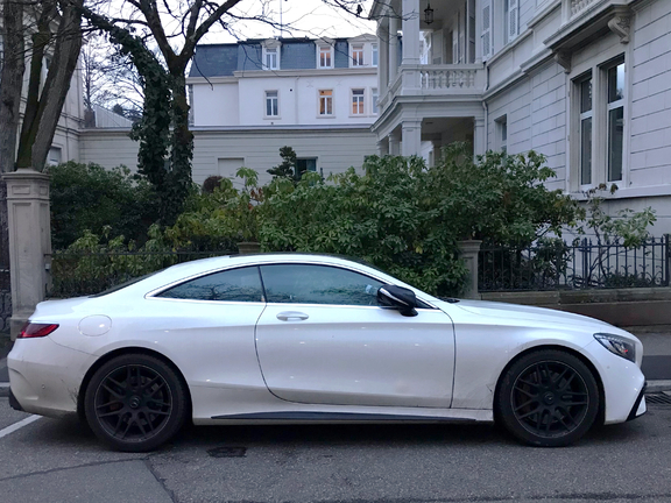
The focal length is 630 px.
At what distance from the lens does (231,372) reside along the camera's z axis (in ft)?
15.2

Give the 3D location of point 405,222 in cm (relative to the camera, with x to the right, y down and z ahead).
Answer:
(92, -37, 826)

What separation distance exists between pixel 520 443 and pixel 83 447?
11.0 ft

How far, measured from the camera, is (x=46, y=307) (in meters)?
4.97

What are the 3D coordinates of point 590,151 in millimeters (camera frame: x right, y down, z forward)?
(5081, -1988, 12620)

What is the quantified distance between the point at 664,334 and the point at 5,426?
8.18m

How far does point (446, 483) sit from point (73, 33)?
10436 millimetres

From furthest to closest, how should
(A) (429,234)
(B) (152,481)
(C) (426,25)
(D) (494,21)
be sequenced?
(C) (426,25) > (D) (494,21) > (A) (429,234) > (B) (152,481)

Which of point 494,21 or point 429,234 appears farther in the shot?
point 494,21

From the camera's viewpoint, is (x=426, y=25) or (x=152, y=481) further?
(x=426, y=25)

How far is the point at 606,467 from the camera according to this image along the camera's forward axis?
436 cm

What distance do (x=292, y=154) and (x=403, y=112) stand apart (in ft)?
32.2

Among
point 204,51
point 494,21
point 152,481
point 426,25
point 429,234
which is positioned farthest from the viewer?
point 204,51

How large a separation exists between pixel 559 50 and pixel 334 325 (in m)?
10.3

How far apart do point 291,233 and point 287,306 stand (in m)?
3.81

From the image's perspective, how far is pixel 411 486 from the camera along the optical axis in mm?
4072

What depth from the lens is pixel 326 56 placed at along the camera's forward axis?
145 feet

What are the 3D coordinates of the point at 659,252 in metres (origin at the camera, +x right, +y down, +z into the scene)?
(4.72, 0.01, 9.21)

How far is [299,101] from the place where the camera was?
43.1m

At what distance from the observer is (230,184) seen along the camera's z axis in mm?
10213

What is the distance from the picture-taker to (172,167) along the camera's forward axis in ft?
39.2

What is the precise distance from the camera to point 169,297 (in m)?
4.84
